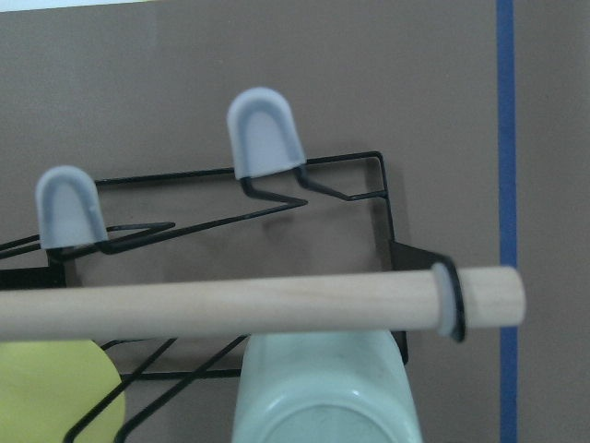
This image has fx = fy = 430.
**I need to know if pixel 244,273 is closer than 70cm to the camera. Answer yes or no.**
yes

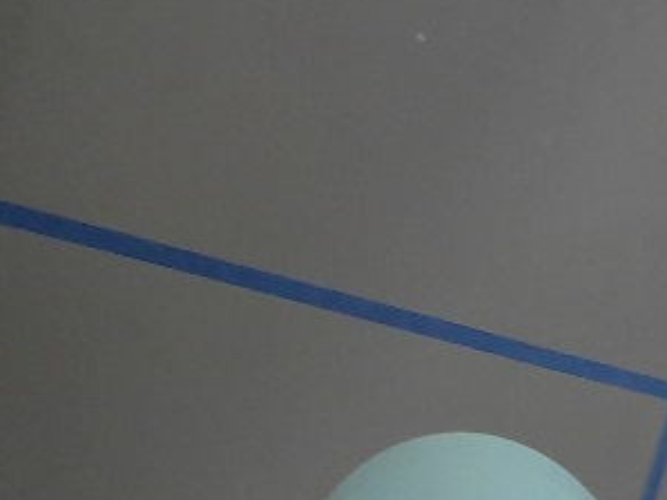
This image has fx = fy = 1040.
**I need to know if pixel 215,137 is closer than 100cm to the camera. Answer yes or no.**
yes

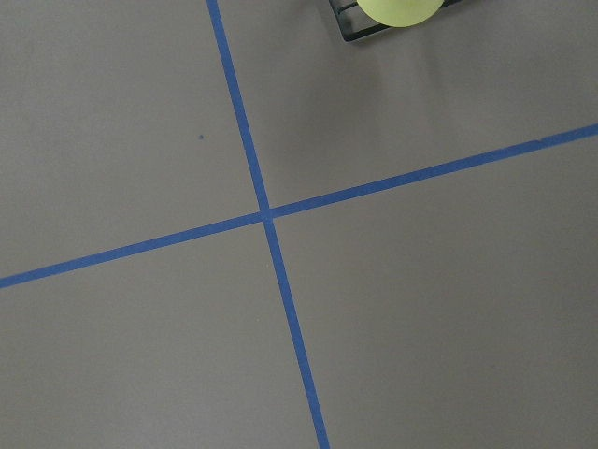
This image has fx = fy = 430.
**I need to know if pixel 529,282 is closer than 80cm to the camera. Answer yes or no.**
yes

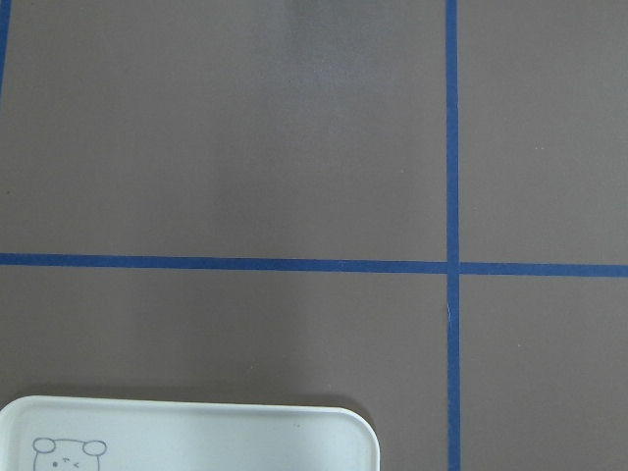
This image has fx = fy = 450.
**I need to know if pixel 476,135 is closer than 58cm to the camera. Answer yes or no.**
yes

